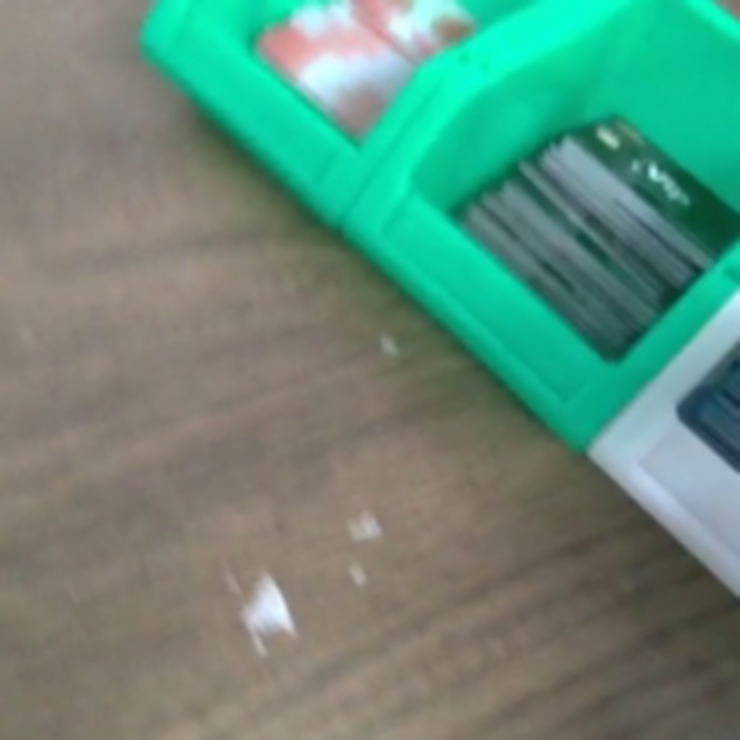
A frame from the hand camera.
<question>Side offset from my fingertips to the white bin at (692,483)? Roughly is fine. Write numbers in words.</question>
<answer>ten centimetres to the right</answer>
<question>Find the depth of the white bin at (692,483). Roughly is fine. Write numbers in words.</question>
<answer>twenty-nine centimetres</answer>
